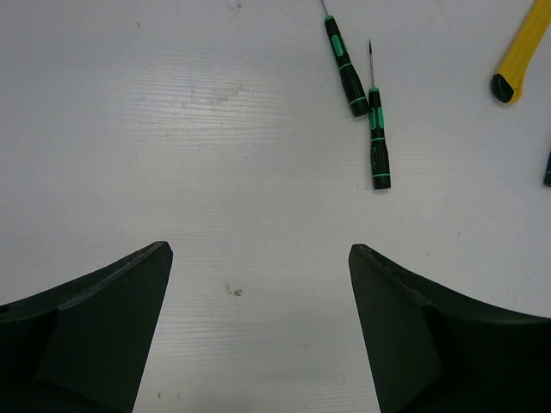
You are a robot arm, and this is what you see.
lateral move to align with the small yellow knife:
9.4 in right.
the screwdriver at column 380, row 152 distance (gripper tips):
8.4 in.
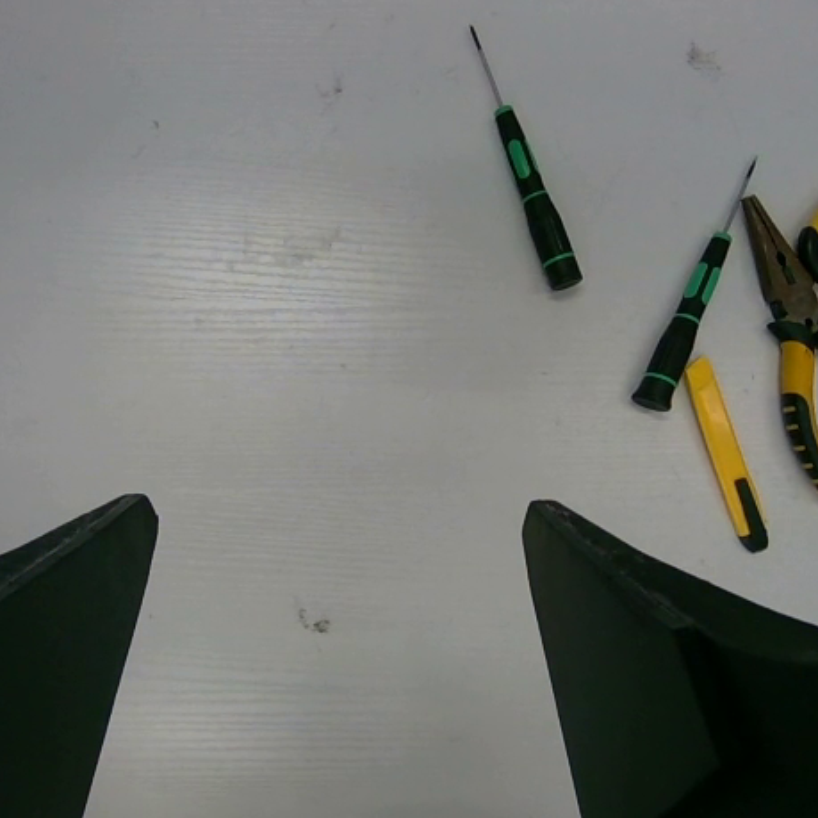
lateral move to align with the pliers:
8.9 in right.
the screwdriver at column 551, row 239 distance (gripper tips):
9.6 in.
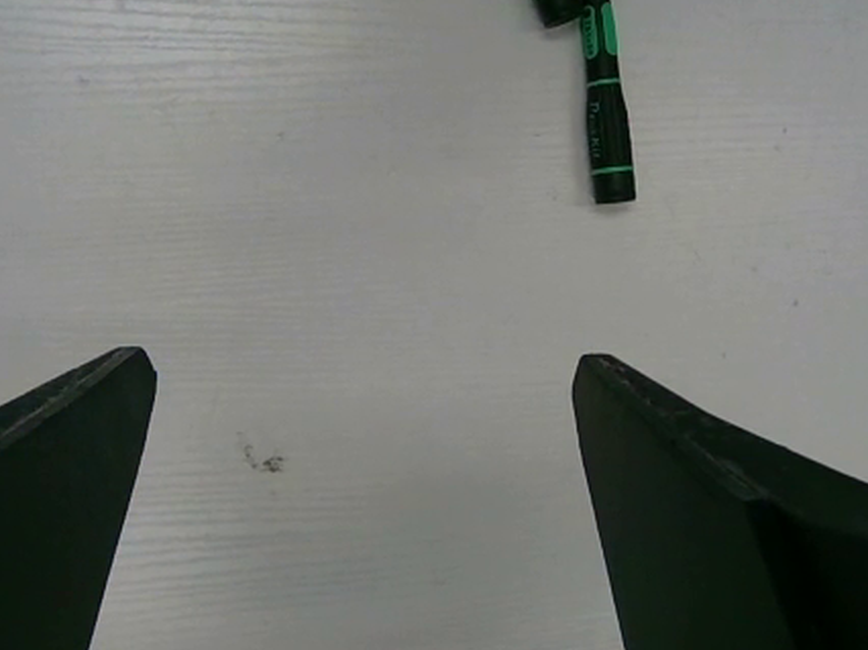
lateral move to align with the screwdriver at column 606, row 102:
3.5 in right.
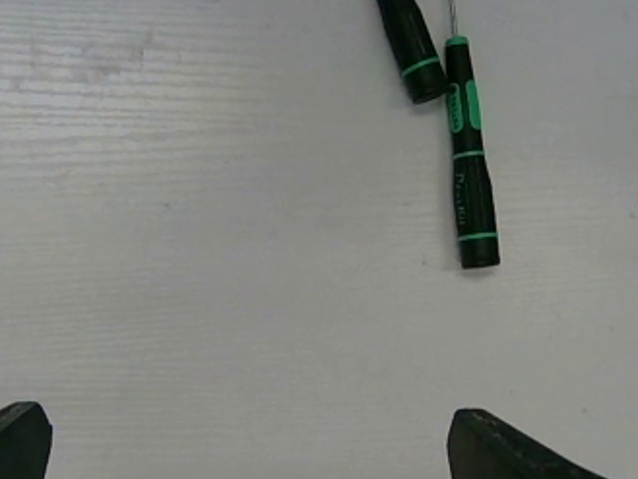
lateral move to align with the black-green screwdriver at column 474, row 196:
3.5 in right.
